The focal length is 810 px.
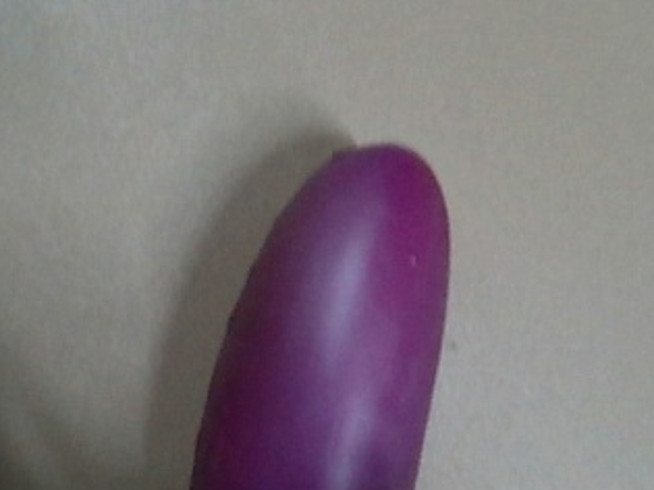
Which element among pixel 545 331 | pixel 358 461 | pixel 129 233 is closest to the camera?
pixel 358 461

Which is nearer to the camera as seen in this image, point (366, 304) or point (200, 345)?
point (366, 304)

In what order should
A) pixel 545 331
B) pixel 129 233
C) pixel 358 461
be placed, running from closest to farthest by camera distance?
pixel 358 461 → pixel 129 233 → pixel 545 331

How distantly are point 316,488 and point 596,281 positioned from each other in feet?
0.29

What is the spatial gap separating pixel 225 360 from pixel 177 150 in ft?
0.13

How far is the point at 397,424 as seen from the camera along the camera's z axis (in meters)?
0.13

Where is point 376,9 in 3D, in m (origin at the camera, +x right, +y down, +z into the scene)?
(0.010, -0.045, 0.161)

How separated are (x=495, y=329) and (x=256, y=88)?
6.9 centimetres

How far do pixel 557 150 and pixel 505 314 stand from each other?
0.04 metres

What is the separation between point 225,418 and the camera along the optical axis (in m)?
0.13

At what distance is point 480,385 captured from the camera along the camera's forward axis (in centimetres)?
16.9

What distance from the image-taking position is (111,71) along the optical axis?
0.479 ft

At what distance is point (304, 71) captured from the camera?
0.514 ft

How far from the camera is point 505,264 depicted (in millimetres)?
170

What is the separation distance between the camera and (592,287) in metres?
0.18

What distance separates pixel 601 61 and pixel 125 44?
0.10 metres

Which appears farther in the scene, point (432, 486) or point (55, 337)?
point (432, 486)

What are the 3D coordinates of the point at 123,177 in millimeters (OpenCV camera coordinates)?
(-36, -12, 147)

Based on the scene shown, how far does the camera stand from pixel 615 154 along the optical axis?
178 mm

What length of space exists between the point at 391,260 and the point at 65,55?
2.64 inches

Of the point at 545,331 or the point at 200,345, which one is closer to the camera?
the point at 200,345

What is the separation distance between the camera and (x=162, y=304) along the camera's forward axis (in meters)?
0.15

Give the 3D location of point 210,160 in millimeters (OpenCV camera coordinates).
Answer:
(-21, -15, 151)
